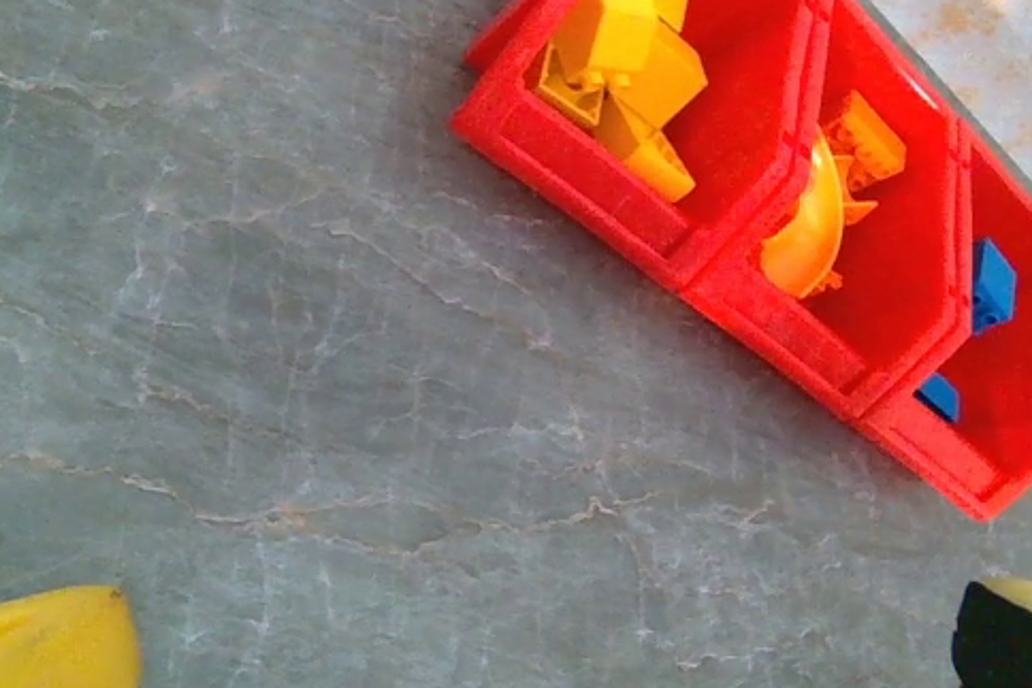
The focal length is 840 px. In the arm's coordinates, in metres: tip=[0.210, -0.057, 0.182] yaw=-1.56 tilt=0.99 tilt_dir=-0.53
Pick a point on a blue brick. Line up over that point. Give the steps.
Blue brick: pixel (996, 280)
Going straight down, the gripper lands at: (143, 622)
Error right in the image ≈ 0.394 m
Error up in the image ≈ 0.173 m
Image right, in the arm's axes = (cos(yaw), sin(yaw)) = (cos(-1.56), sin(-1.56)) = (0.011, -1.000)
Image up, in the arm's axes = (-sin(yaw), cos(yaw)) = (1.000, 0.011)
Move = error right × image right + error up × image up = 0.394 × (0.011, -1.000) + 0.173 × (1.000, 0.011) = (0.177, -0.392) m
Goal = tip + move = (0.210, -0.057) + (0.177, -0.392) = (0.387, -0.449) m
Length of the move = √(0.177² + (-0.392)²) = 0.430 m
Lined up already (within 0.02 m)? 0.430 ≥ 0.02, so no
